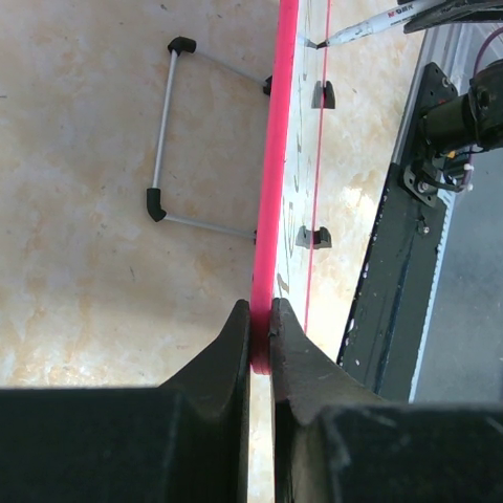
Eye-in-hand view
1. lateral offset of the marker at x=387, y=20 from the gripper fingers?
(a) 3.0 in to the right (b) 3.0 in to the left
a
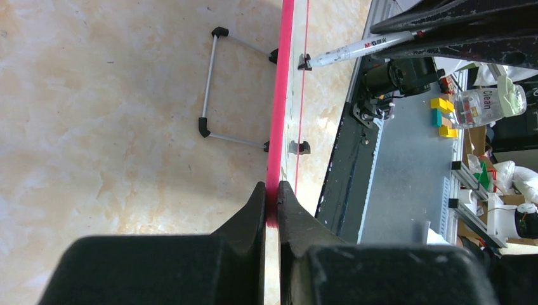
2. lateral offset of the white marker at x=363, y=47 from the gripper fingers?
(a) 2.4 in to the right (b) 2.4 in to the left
a
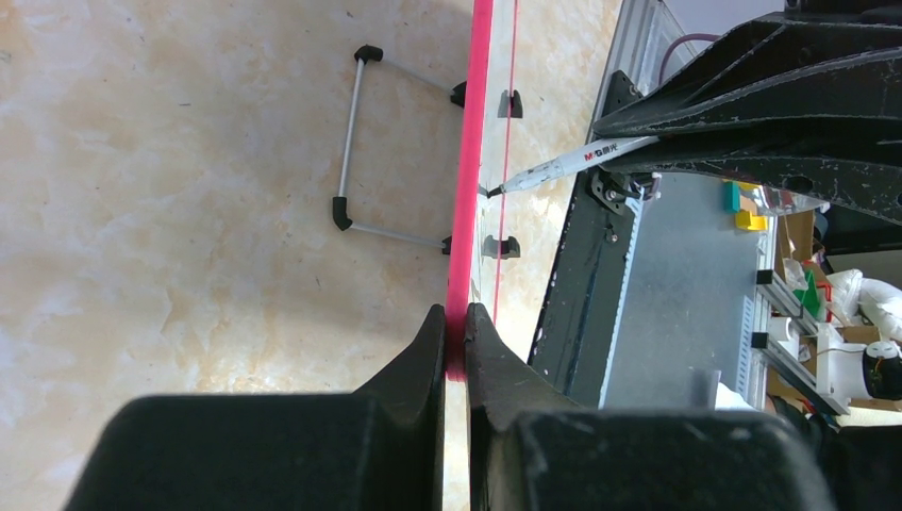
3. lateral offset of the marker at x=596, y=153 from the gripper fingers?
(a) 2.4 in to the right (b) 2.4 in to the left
a
